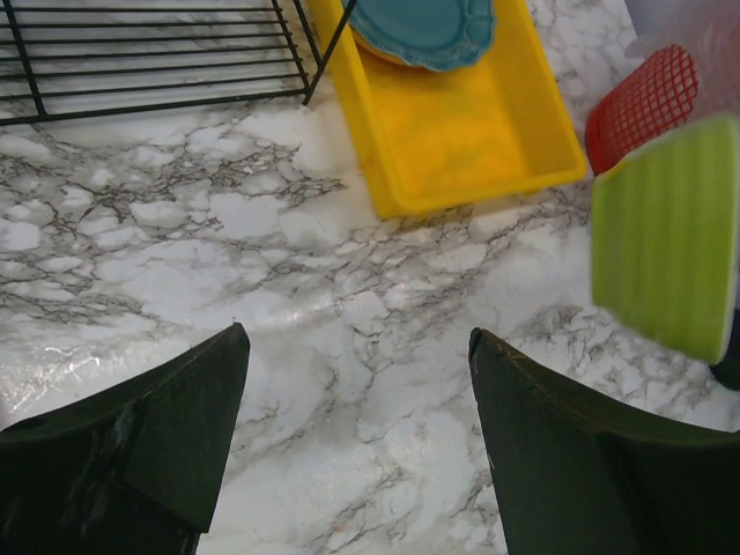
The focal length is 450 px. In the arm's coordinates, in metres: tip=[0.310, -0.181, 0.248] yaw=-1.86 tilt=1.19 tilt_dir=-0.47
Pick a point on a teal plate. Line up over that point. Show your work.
Teal plate: pixel (437, 35)
Going straight down, the gripper lands at: (241, 379)
Offset right in the picture ≈ 0.170 m
Offset up in the picture ≈ 0.365 m
Picture right, in the arm's axes = (cos(yaw), sin(yaw)) = (cos(-1.86), sin(-1.86)) = (-0.285, -0.958)
Picture up, in the arm's axes = (-sin(yaw), cos(yaw)) = (0.958, -0.285)
Move = offset right × picture right + offset up × picture up = 0.170 × (-0.285, -0.958) + 0.365 × (0.958, -0.285) = (0.301, -0.267) m
New position = tip + move = (0.310, -0.181) + (0.301, -0.267) = (0.611, -0.448) m
Length of the move = √(0.301² + (-0.267)²) = 0.402 m
Lined up to begin with (within 0.02 m)? 0.402 ≥ 0.02, so no
